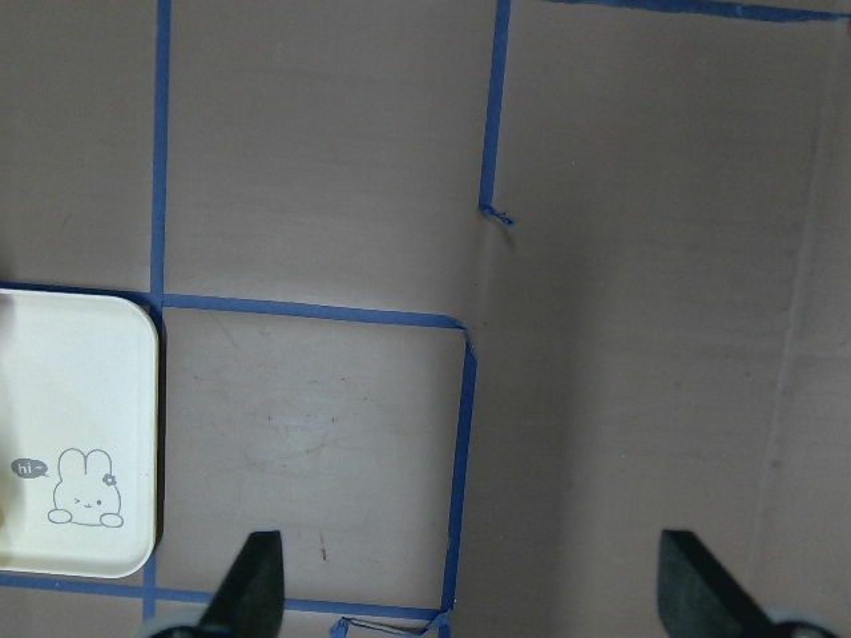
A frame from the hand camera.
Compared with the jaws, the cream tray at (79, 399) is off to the left.
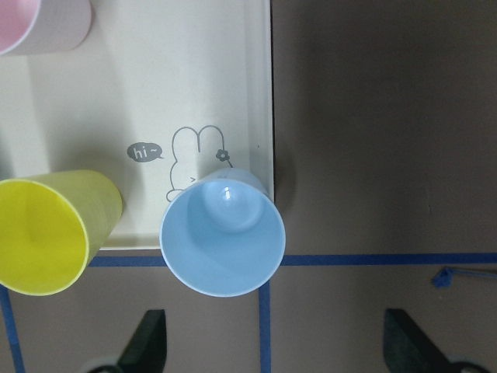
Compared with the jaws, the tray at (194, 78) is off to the left.
